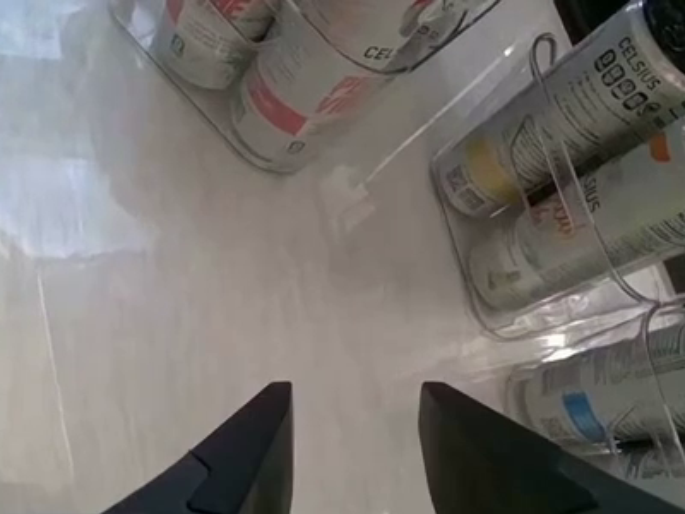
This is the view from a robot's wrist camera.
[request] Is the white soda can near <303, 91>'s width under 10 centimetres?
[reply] yes
